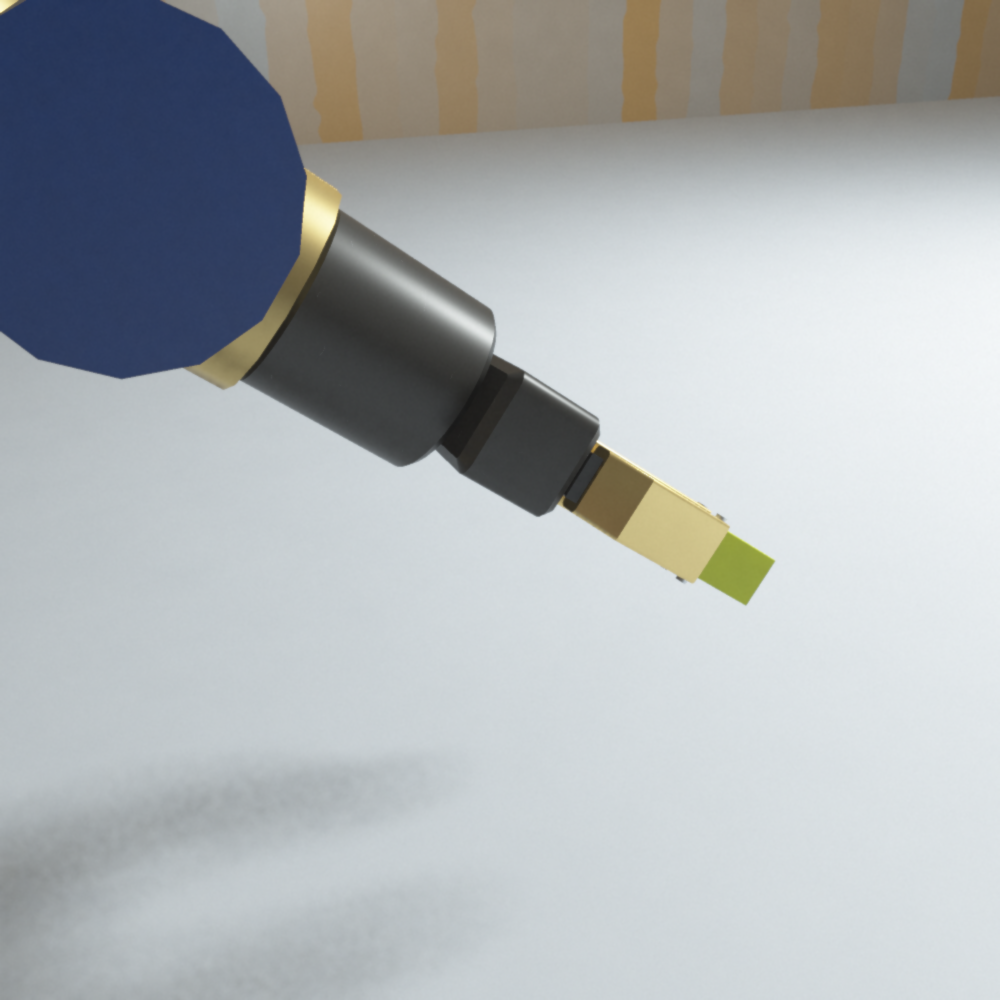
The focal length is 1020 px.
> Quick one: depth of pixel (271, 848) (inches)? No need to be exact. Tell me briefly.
It's roughly 17 inches from the lens.
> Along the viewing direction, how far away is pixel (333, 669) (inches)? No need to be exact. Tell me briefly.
I'd say 22 inches.
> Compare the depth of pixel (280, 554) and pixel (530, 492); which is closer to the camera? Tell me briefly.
Pixel (530, 492).
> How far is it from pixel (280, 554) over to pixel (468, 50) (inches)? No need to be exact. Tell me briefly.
My estimate is 115 inches.
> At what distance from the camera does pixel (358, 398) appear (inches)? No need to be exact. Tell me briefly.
The camera is 14 inches from pixel (358, 398).
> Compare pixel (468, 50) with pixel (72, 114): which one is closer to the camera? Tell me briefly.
Pixel (72, 114) is nearer the lens.
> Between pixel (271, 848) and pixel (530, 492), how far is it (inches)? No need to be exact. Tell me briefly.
About 8 inches apart.
